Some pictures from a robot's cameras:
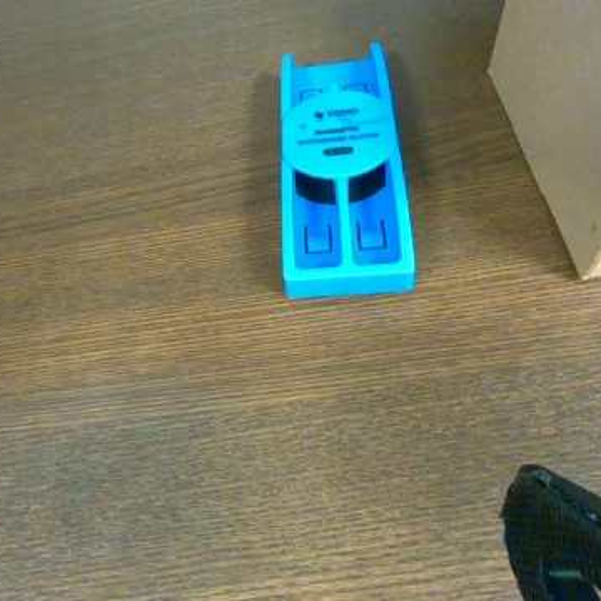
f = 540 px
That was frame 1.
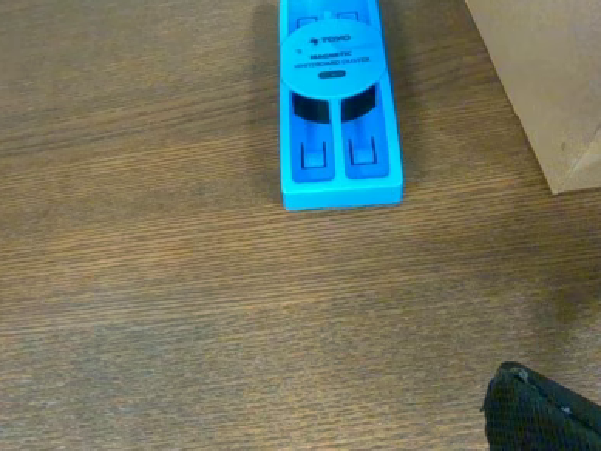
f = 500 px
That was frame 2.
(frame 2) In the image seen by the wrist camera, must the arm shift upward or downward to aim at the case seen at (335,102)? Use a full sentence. In the camera picture, the vertical way to aim at the case seen at (335,102) is up.
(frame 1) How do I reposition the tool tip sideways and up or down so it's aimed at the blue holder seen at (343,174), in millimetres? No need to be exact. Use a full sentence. Lining up the fingers on the blue holder seen at (343,174) means moving them 43 mm right and 20 mm up.
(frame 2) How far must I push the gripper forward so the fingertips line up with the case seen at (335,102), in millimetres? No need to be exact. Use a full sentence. For the fingertips to be even with the case seen at (335,102), the arm must advance 158 mm.
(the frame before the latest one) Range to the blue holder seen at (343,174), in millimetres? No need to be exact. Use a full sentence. By my estimate, the blue holder seen at (343,174) is 230 mm from the camera.
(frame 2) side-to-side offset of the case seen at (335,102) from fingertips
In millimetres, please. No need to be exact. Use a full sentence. Laterally, the case seen at (335,102) lies away from the gripper tips by 43 mm right.
